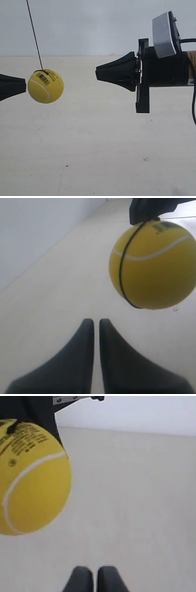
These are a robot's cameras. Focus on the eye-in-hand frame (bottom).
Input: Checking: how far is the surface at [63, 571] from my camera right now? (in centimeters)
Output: ~45.9 centimeters
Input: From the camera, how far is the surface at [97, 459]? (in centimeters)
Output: ~76.8 centimeters
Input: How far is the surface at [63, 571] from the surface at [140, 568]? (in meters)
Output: ~0.101 meters
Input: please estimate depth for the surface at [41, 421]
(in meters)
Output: ~0.263 meters
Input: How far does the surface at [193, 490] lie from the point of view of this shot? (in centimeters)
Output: ~70.9 centimeters
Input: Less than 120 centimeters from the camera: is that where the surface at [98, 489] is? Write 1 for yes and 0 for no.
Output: 1
